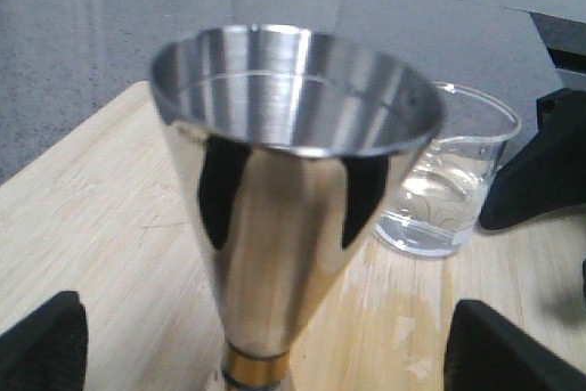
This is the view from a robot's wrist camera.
shift to point the fingers at the jigger at pixel (283, 198) ... 0.2 cm to the right, then 4.2 cm up
the jigger at pixel (283, 198) distance from lens ... 7.6 cm
